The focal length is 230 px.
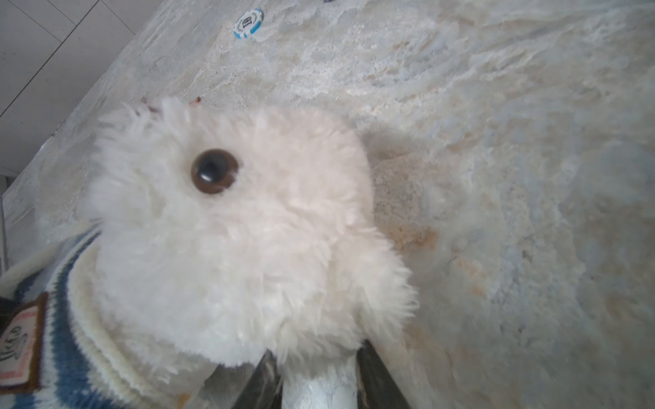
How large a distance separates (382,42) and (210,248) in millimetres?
207

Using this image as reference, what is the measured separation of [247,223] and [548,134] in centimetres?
16.6

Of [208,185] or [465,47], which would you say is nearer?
[208,185]

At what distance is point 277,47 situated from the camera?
0.243 meters

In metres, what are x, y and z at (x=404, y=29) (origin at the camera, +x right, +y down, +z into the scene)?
(0.073, -0.146, 0.189)

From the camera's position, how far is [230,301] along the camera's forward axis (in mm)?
81

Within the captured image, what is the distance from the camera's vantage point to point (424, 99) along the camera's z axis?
16.2 cm

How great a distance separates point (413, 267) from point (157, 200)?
127 millimetres

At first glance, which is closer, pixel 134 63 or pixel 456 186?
pixel 456 186

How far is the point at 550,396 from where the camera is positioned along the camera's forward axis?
0.097m

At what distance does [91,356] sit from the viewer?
8.8cm

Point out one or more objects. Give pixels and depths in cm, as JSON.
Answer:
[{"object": "poker chip", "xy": [248, 23], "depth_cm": 27.4}]

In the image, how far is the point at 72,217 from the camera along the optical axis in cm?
28.7

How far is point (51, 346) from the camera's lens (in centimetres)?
9.0

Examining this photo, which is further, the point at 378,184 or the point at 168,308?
the point at 378,184

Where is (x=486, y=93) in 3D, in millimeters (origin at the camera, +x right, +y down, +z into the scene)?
(110, -76, 148)

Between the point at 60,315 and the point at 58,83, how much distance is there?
21.77 inches

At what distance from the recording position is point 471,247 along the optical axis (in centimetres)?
12.4
